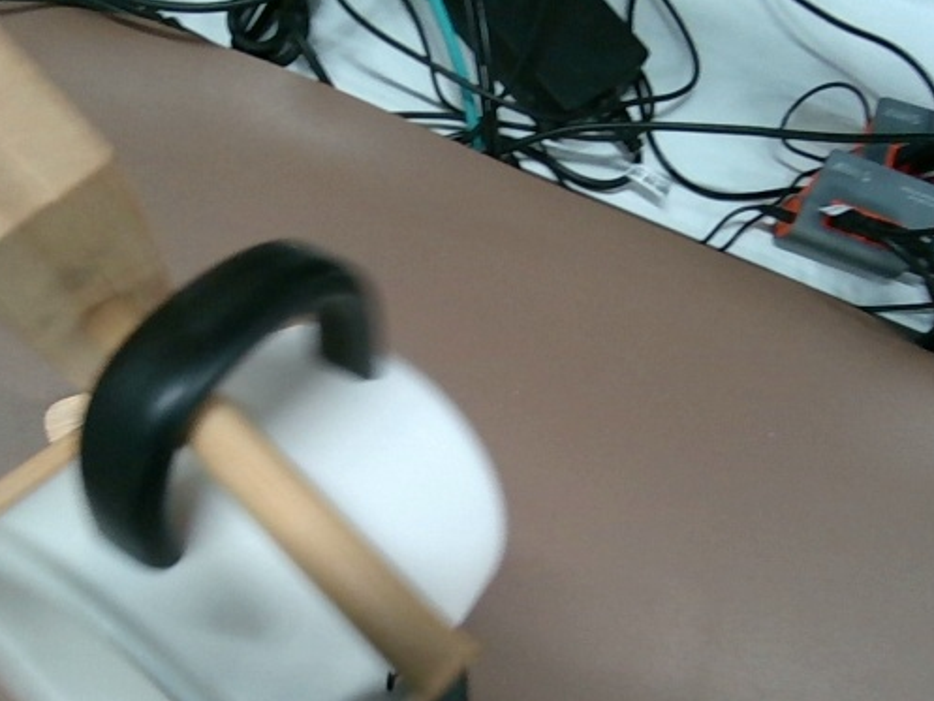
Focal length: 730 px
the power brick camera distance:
51 cm
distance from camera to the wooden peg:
10 cm
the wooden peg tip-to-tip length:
5 cm
